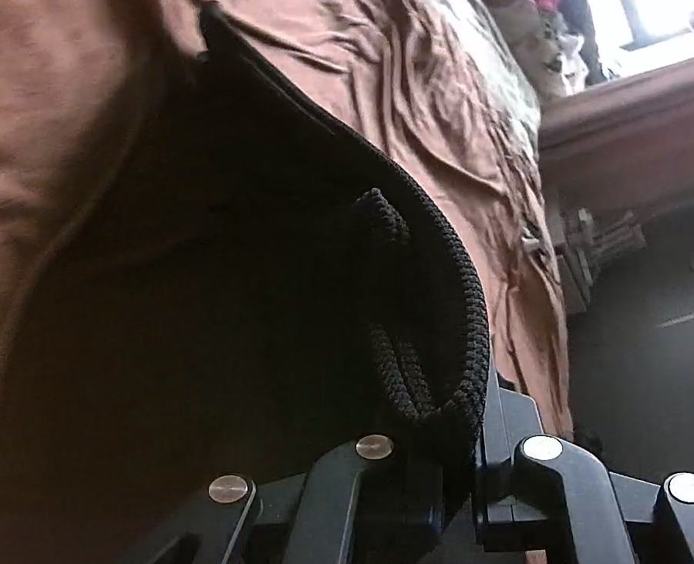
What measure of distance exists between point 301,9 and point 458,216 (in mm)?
372

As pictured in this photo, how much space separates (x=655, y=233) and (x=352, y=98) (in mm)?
1928

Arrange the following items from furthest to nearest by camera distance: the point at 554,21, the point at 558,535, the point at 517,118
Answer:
the point at 554,21 > the point at 517,118 > the point at 558,535

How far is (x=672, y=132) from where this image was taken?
1443mm

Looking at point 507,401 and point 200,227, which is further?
point 200,227

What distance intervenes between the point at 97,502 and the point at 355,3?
1.905ft

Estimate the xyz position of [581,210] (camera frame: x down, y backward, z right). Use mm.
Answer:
(-264, -1635, 884)

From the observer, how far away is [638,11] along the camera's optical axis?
163.2cm

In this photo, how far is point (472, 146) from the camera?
0.724 metres

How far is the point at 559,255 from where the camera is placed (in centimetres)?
161.4

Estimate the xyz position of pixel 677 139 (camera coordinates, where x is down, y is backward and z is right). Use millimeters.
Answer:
(-543, -1464, 1272)

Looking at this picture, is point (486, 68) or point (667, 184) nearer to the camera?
point (486, 68)

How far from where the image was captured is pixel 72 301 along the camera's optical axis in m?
0.188

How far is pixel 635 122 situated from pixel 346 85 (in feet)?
4.858

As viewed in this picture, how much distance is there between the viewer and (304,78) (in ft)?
1.367

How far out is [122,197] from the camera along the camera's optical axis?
22.0cm

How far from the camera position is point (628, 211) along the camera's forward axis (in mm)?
1796

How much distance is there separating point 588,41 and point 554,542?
2029mm

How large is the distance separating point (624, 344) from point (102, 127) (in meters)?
1.932

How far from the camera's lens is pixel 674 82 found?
1275 millimetres

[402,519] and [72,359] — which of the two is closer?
[402,519]

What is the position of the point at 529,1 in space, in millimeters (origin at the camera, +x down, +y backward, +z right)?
(-969, -1345, 595)

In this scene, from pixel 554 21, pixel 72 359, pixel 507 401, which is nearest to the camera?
pixel 507 401
